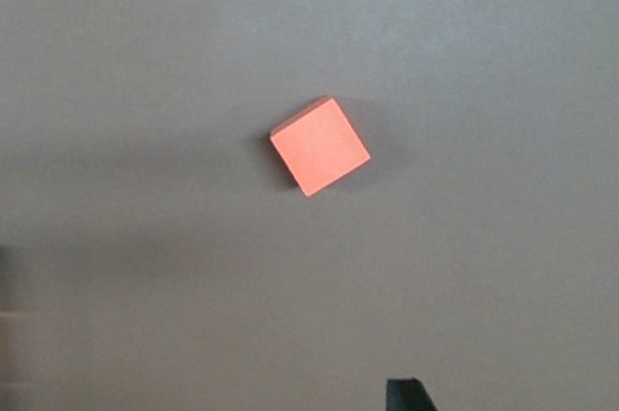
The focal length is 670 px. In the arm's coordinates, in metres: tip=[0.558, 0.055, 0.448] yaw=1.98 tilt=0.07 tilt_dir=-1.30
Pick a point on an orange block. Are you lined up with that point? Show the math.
Orange block: at (319, 144)
Where the gripper would land: (255, 160)
Gap right in the image: about 0.054 m
Gap up in the image: about 0.021 m
Image right, in the arm's axes = (cos(yaw), sin(yaw)) = (cos(1.98), sin(1.98)) = (-0.398, 0.917)
Image up, in the arm's axes = (-sin(yaw), cos(yaw)) = (-0.917, -0.398)
Move = gap right * image right + gap up * image up = 0.054 * (-0.398, 0.917) + 0.021 * (-0.917, -0.398) = (-0.041, 0.041) m
New position = tip + move = (0.558, 0.055) + (-0.041, 0.041) = (0.517, 0.096) m
Distance to move = sqrt((-0.041)^2 + 0.041^2) = 0.058 m
Lined up (within 0.02 m)? 0.058 >= 0.02, so no
